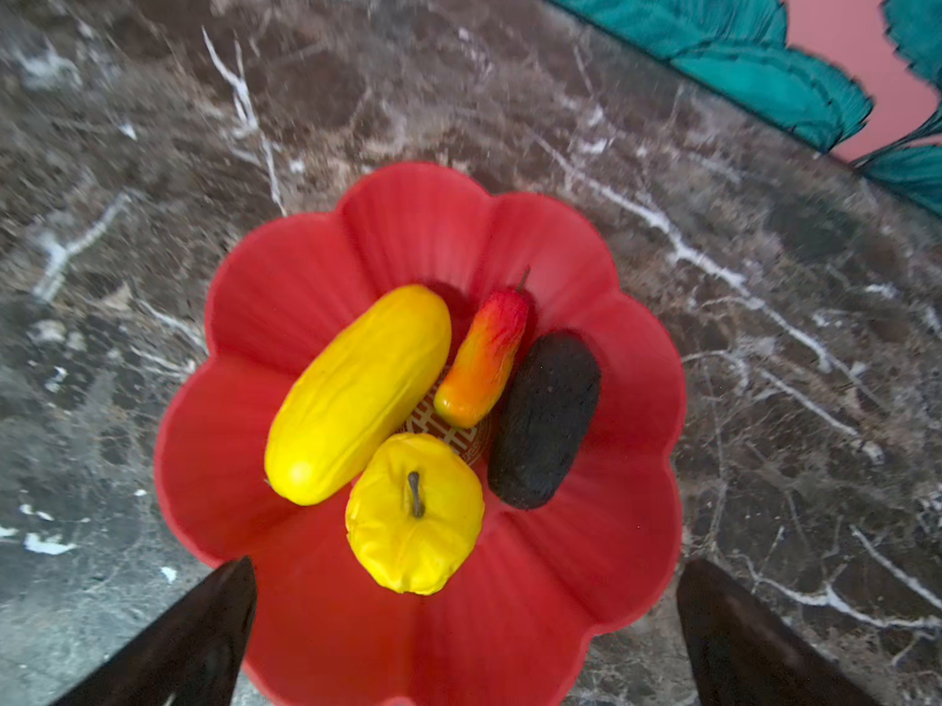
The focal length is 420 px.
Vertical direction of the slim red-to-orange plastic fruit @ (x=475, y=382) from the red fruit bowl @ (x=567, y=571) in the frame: up
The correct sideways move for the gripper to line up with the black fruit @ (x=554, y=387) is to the right.
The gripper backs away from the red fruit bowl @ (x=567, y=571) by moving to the left.
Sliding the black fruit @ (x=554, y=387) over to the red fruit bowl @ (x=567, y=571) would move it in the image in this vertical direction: down.
